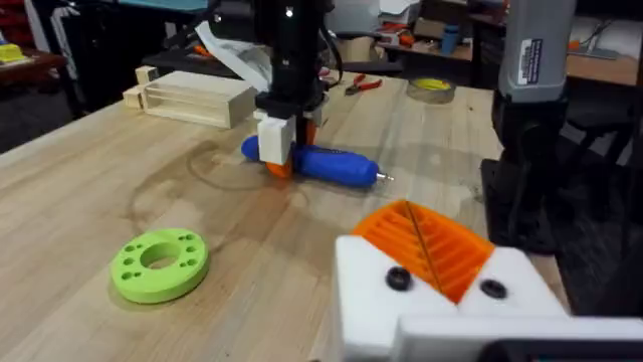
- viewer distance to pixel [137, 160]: 55.0 cm
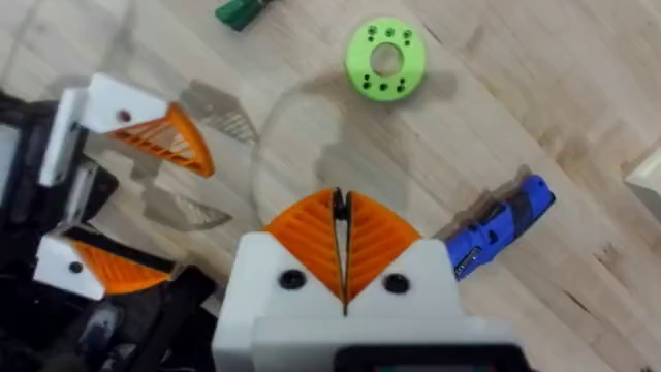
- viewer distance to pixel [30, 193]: 26.6 cm
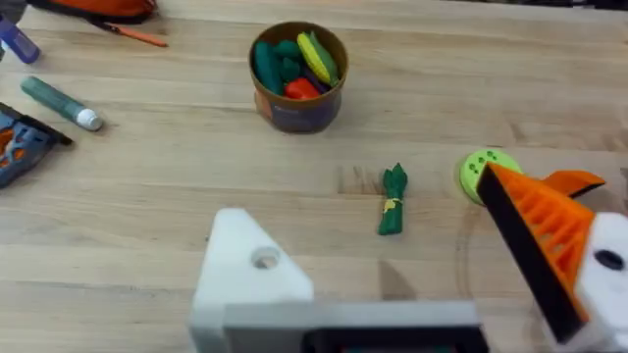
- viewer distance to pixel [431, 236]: 52.6 cm
